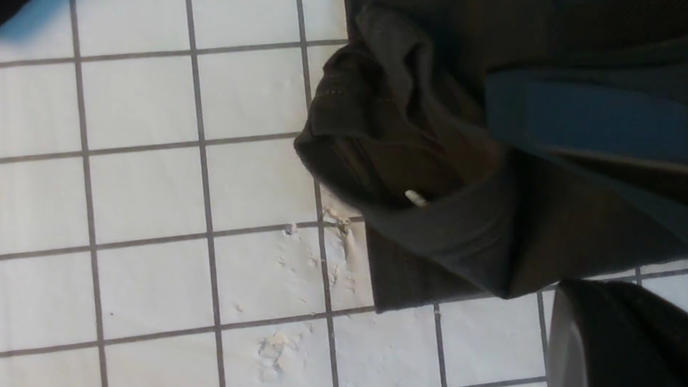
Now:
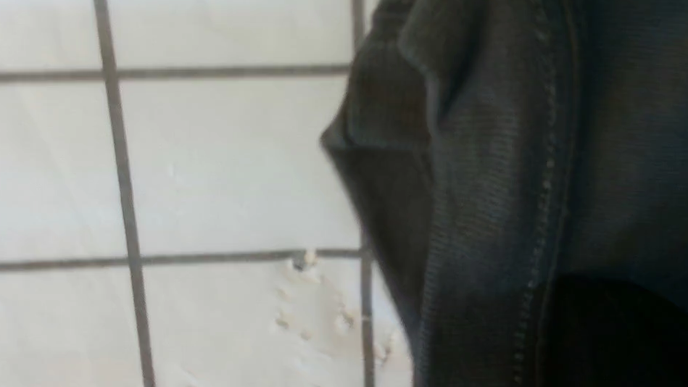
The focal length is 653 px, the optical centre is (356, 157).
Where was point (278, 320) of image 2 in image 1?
[279, 262]
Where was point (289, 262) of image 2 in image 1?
[283, 231]
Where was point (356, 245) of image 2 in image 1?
[315, 219]
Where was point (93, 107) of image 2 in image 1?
[194, 159]
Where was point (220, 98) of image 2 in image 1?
[250, 152]
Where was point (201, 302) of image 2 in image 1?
[242, 255]
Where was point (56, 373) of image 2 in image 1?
[168, 298]
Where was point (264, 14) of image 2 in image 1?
[268, 114]
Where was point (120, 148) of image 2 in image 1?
[204, 178]
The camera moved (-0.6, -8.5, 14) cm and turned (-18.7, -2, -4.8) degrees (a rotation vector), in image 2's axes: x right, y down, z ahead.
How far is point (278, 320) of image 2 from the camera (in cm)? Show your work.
Match in image 1: (279, 262)
Lens distortion: small
Without the rotation = (279, 262) rotated by (18.7, 2, 4.8) degrees = (303, 41)
Disparity in y = 41 - 320 = -279 px
Pixels from centre = 41 - 157 = -116 px
Depth = (focal length * move down - pixels from centre * move ahead) / disparity = (653 * (-8.5) - (-116) * 14) / (-279) = (-5550.5 - (-1624)) / (-279) = -3926.5 / (-279) = 14.1 cm
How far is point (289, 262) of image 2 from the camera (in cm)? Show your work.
Match in image 1: (283, 231)
Lens distortion: small
Without the rotation = (283, 231) rotated by (18.7, 2, 4.8) degrees = (308, 10)
Disparity in y = 10 - 262 = -252 px
Pixels from centre = 10 - 157 = -147 px
Depth = (focal length * move down - pixels from centre * move ahead) / disparity = (653 * (-8.5) - (-147) * 14) / (-252) = (-5550.5 - (-2058)) / (-252) = -3492.5 / (-252) = 13.9 cm
